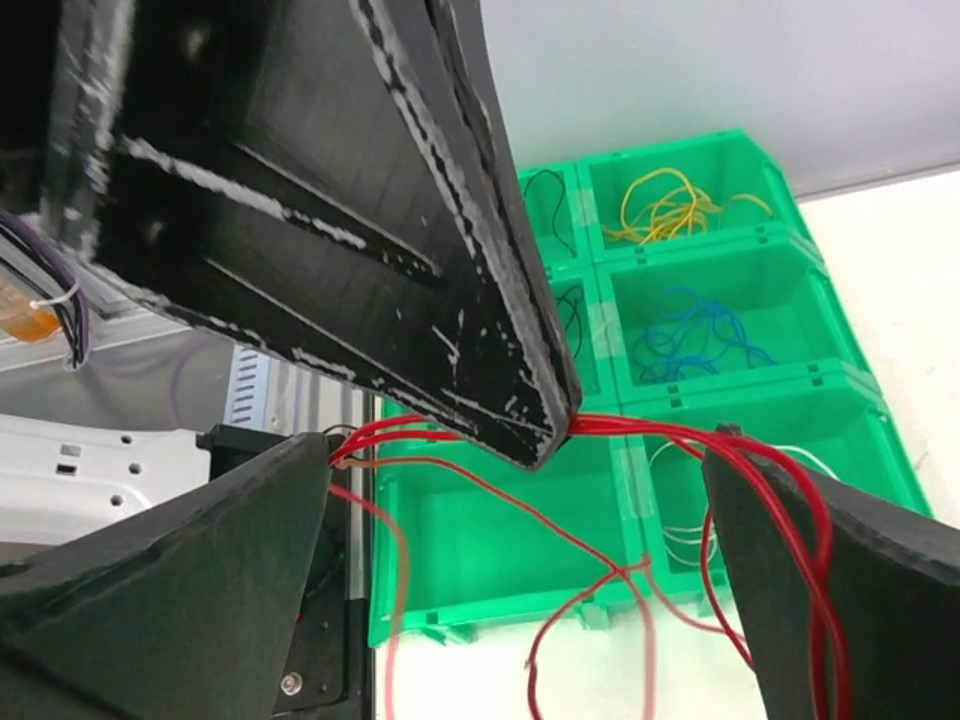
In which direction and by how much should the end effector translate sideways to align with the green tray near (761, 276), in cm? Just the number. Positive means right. +18.4
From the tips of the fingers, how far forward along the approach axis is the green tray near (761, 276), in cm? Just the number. 28.5
